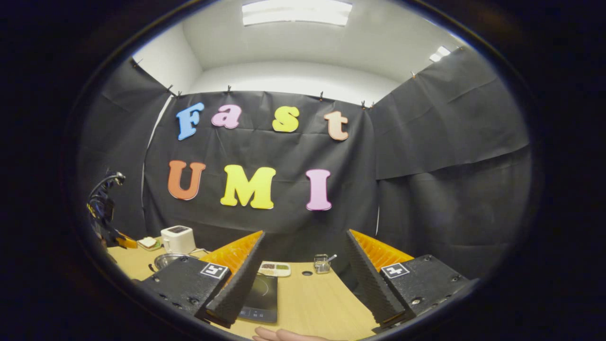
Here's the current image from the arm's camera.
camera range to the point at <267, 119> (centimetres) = 105.6
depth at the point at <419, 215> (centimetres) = 60.4
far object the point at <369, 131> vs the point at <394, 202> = point at <369, 131>
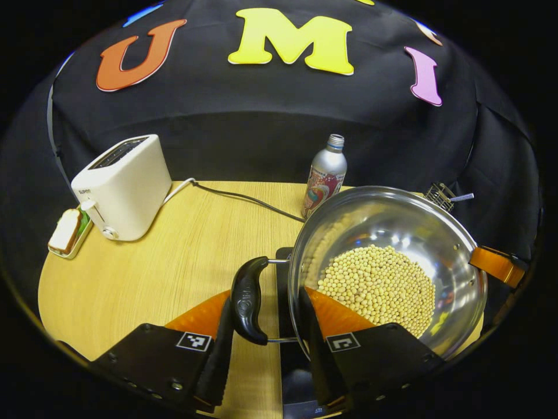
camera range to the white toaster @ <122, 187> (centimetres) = 22.3
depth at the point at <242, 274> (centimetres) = 12.9
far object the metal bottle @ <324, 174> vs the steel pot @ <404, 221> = metal bottle
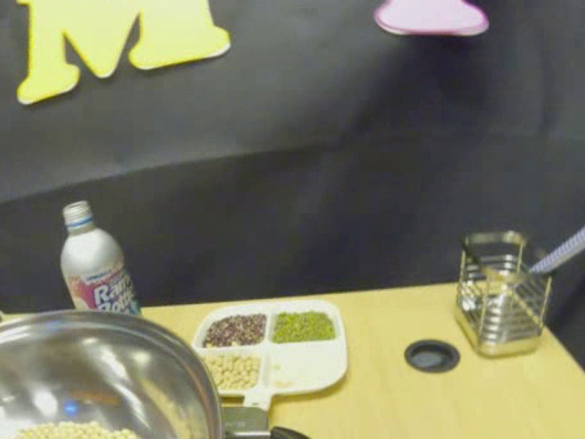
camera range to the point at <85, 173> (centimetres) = 60.0
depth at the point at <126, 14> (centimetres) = 53.9
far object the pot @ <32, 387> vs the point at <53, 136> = point at <53, 136>
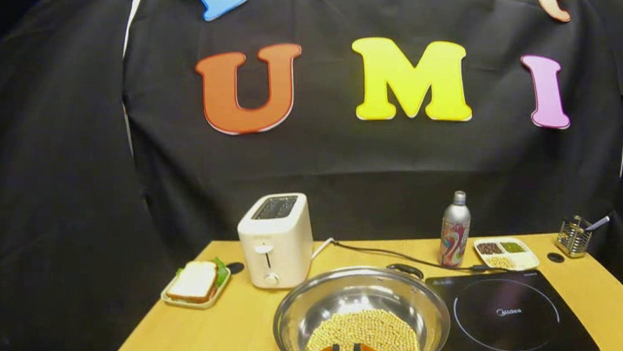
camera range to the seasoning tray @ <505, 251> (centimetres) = 50.7
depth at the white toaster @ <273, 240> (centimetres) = 50.2
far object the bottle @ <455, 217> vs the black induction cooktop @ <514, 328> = bottle
